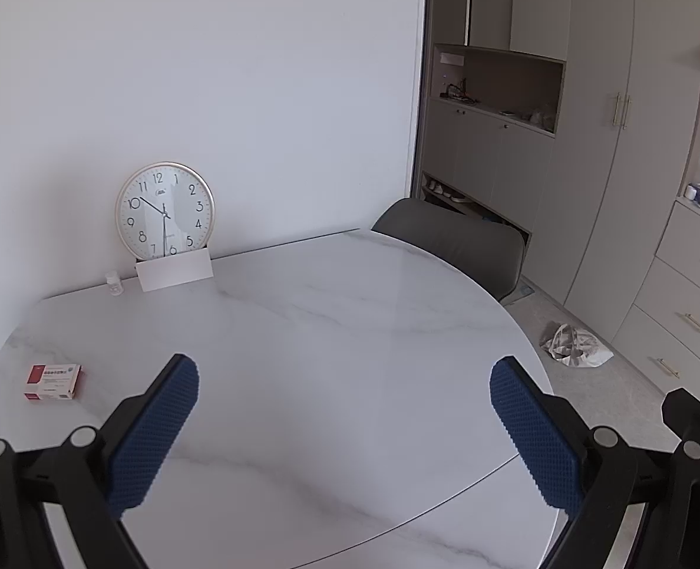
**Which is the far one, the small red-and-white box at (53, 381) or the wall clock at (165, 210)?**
wall clock

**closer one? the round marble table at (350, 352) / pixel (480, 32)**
round marble table at (350, 352)

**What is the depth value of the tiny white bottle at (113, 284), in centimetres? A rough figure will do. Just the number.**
80

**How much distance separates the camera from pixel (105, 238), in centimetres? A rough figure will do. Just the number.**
79

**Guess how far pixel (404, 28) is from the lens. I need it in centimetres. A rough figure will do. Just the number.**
85

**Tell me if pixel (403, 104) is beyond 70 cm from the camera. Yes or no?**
Yes.

